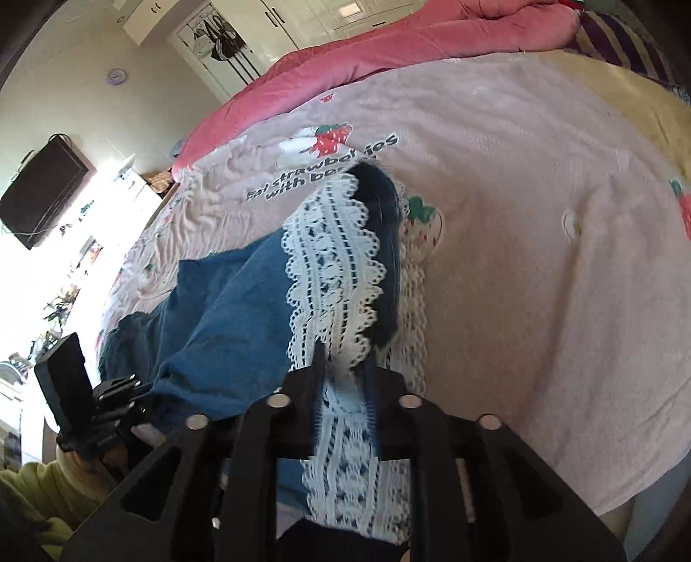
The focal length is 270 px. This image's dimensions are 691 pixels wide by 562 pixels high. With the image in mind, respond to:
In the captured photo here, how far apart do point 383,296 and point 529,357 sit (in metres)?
0.09

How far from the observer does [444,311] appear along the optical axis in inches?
5.79

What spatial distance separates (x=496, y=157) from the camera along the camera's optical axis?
0.19 meters

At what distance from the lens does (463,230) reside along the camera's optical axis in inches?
6.66

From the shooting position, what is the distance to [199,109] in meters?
2.29

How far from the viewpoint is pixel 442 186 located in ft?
0.67

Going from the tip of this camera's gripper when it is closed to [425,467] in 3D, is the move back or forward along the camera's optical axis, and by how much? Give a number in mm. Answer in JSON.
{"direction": "back", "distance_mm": 79}

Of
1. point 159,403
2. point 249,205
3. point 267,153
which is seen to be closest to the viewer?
point 159,403

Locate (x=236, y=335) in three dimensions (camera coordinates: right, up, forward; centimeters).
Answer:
(-8.7, -4.1, 20.2)

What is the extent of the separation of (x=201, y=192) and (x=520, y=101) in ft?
2.25

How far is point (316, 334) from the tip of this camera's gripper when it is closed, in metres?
0.02

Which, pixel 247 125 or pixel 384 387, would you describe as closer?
pixel 384 387

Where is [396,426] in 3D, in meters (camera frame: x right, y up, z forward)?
(0.016, -0.042, 0.070)

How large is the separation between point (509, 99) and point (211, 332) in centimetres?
41.9

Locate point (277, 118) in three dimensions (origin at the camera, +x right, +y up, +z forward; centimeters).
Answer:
(-17.7, 44.8, 59.7)

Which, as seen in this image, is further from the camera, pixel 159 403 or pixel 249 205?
pixel 249 205

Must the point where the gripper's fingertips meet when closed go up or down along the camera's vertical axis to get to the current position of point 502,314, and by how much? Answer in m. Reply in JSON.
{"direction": "up", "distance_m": 0.020}

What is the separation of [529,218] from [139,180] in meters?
2.11

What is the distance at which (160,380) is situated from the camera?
0.662 ft

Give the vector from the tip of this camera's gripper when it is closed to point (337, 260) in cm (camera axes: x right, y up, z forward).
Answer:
(-0.4, 4.9, 1.3)

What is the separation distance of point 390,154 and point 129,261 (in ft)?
2.77

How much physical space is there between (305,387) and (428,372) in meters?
0.08

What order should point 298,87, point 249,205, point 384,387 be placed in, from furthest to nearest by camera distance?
1. point 298,87
2. point 249,205
3. point 384,387

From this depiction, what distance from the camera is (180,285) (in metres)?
0.28

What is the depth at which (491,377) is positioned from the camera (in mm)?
116

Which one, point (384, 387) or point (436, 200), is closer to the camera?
point (384, 387)

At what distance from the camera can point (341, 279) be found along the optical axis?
138 millimetres
